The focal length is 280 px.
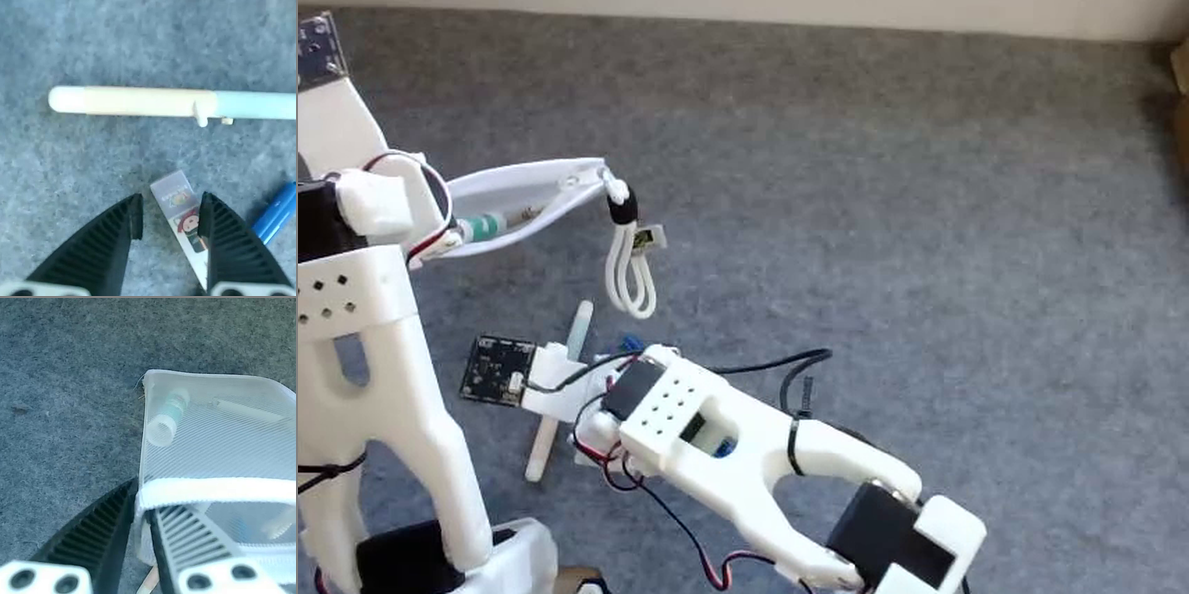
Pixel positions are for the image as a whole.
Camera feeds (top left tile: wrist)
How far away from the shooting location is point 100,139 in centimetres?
13.3

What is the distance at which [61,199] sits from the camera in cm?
13.6

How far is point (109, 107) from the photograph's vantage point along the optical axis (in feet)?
0.412

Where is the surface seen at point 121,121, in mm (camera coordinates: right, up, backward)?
(-12, 12, -133)

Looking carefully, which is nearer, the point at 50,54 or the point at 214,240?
the point at 214,240

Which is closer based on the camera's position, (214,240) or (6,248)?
(214,240)

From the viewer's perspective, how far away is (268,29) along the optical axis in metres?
0.131

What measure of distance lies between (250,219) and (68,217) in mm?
90

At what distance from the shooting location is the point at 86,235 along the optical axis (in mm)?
99

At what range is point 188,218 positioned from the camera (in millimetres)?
130

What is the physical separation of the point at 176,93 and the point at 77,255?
7.5 cm

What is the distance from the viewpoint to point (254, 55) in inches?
5.19

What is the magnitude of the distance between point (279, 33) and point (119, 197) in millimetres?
109

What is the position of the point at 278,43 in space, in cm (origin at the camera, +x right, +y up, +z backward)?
(6.2, 5.0, -13.2)

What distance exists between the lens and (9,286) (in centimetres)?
7.1

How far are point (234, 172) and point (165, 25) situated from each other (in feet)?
0.252
